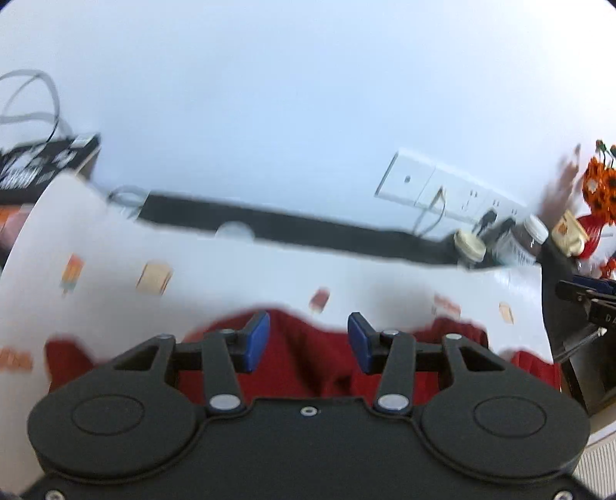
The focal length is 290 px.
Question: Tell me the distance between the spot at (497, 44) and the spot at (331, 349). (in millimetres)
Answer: 549

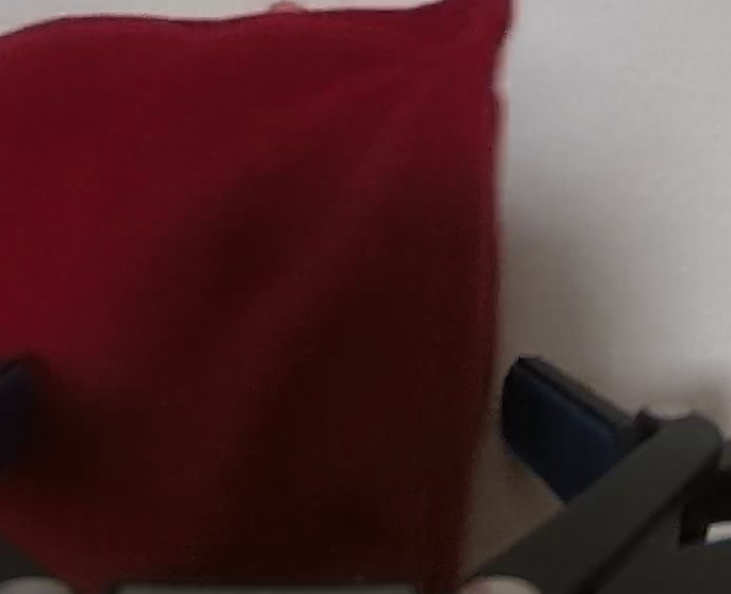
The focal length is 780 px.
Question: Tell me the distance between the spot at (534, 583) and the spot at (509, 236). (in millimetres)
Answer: 128

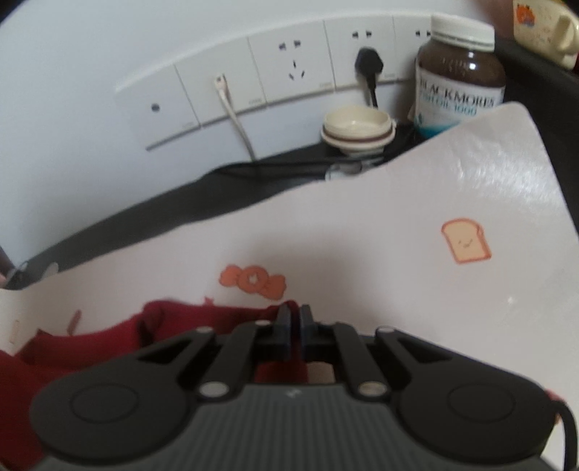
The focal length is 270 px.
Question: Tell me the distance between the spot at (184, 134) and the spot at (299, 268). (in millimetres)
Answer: 215

